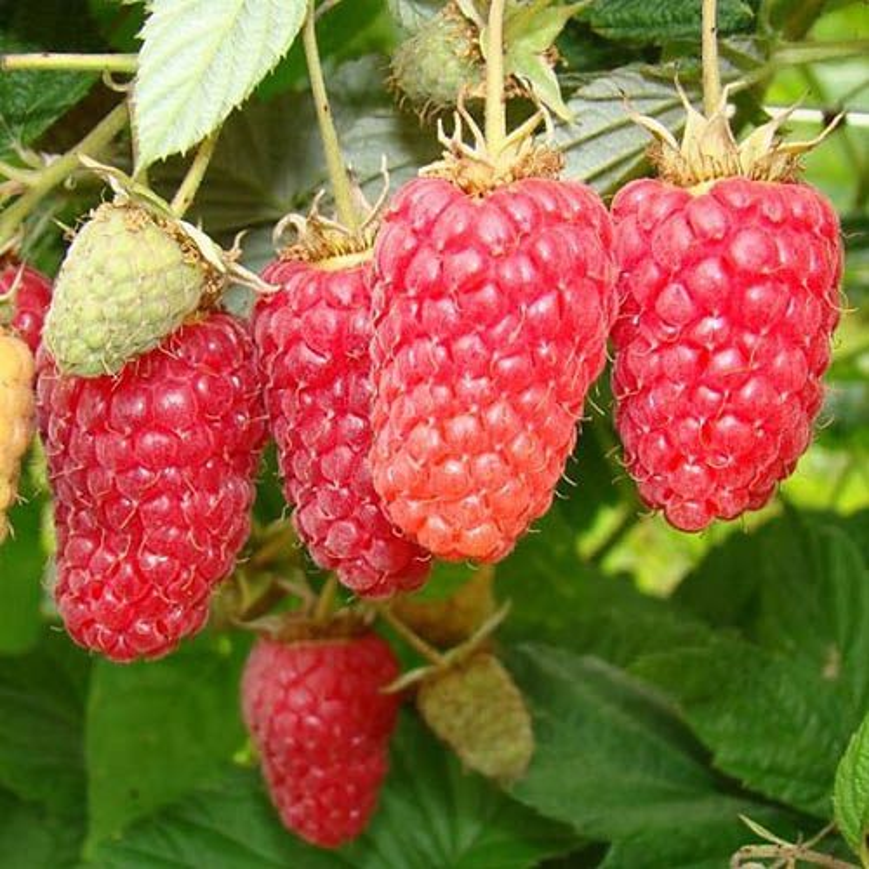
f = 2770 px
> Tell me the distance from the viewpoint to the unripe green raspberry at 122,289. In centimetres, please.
25.0
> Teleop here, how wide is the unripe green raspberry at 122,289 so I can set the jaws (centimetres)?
1.2
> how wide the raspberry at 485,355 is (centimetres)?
2.0
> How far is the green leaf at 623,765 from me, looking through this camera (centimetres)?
36.6
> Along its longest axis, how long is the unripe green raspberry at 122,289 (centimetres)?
1.7
